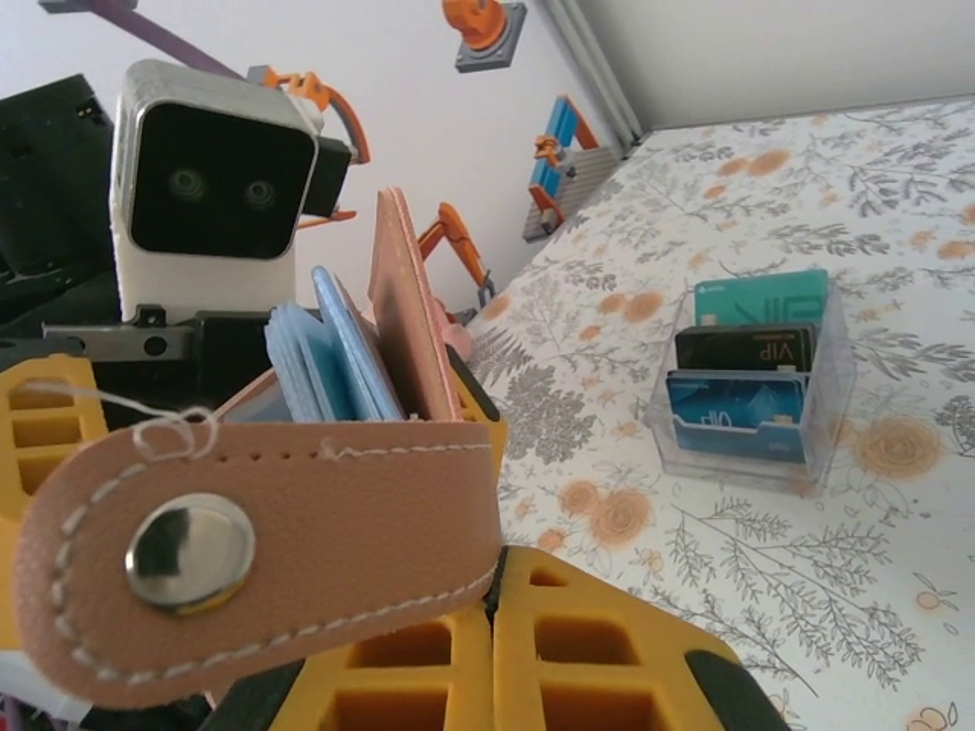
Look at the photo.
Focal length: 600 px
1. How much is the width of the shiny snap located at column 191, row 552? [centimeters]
The true width of the shiny snap located at column 191, row 552 is 1.0 centimeters.
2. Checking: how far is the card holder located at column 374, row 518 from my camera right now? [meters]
From where the picture was taken, the card holder located at column 374, row 518 is about 0.064 meters away.
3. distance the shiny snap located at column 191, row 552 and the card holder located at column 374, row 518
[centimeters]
Measured in 3D, the distance from the shiny snap located at column 191, row 552 to the card holder located at column 374, row 518 is 1.9 centimeters.
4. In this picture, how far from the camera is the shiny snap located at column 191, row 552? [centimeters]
From where the picture was taken, the shiny snap located at column 191, row 552 is about 5.0 centimeters away.
